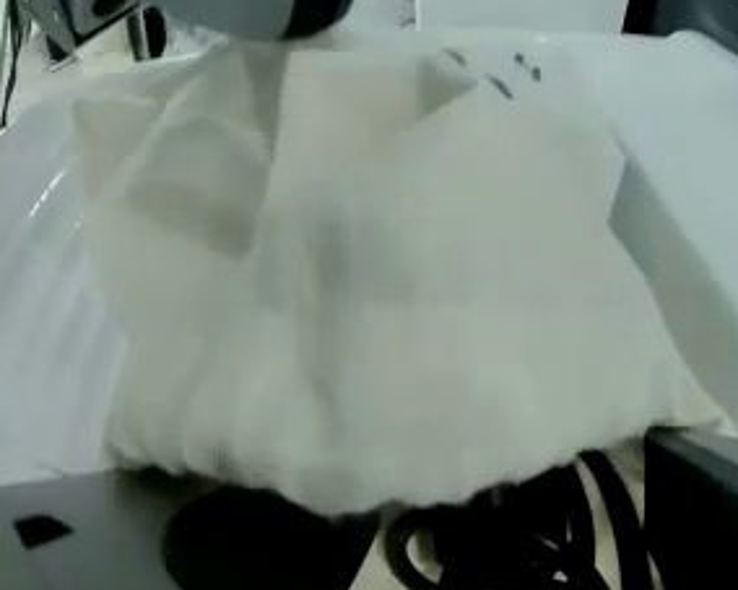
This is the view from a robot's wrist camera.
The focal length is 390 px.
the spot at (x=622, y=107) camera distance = 146mm.
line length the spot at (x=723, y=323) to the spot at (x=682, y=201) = 51mm.
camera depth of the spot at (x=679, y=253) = 108mm.
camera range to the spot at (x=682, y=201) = 112mm.
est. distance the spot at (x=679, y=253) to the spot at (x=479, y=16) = 364mm.
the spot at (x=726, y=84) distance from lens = 133mm.
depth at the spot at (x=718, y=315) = 94mm.
